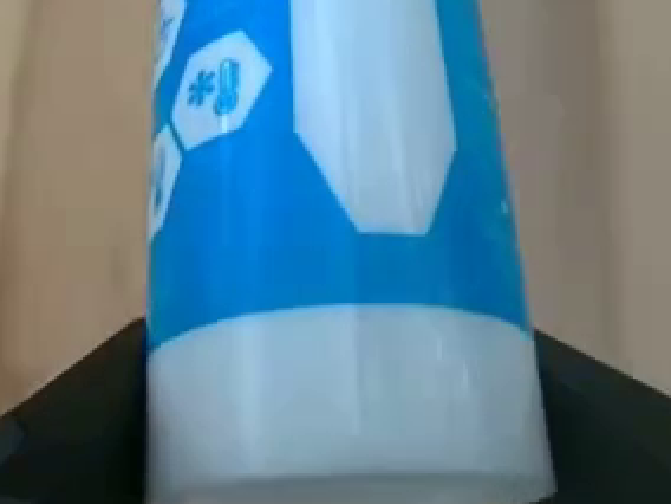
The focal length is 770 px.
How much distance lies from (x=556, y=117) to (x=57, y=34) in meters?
0.122

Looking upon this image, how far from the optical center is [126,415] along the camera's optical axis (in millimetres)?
76

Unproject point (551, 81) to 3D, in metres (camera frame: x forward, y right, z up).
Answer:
(0.174, 0.048, 0.038)

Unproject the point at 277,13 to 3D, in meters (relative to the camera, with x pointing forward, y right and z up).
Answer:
(0.082, -0.006, 0.026)

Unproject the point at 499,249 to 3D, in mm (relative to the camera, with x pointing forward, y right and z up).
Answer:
(82, 17, 0)

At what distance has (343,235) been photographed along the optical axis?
7.5cm

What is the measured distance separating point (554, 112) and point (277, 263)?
0.383 ft

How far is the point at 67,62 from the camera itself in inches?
7.27

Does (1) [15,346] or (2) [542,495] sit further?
(1) [15,346]

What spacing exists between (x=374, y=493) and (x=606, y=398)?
0.026m

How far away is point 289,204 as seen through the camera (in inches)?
2.98

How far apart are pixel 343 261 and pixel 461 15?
0.035 metres

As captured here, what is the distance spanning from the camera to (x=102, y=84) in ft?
0.601

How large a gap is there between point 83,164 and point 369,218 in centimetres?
12.4

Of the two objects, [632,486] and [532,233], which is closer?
[632,486]

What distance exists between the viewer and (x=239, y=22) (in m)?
0.083

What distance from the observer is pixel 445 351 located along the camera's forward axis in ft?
0.242

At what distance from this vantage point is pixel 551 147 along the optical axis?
0.172 metres

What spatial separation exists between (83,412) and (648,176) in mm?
136

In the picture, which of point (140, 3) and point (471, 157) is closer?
point (471, 157)

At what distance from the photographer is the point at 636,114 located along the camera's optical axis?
17.2 cm
